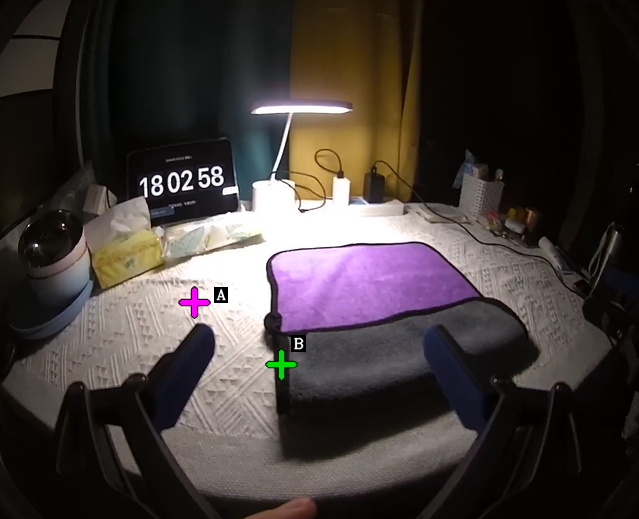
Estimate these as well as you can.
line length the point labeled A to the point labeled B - 0.159 m
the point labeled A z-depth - 0.291 m
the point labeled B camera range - 0.200 m
